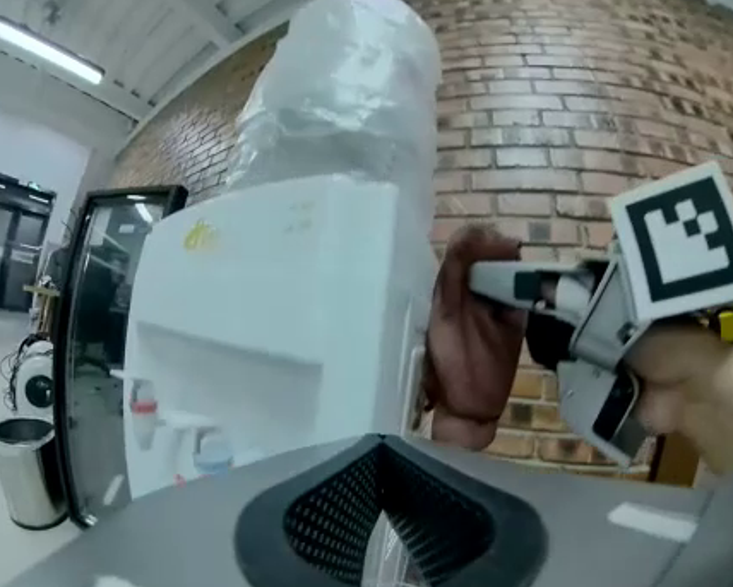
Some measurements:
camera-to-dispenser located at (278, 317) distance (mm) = 133
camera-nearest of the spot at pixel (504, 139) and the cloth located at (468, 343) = cloth located at (468, 343)
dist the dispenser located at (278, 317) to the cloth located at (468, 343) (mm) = 155
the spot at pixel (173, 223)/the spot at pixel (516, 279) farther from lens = spot at pixel (173, 223)
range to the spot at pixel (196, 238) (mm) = 181
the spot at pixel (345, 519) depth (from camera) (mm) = 72
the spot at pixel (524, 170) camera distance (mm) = 486
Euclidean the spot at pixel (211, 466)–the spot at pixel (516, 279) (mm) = 226
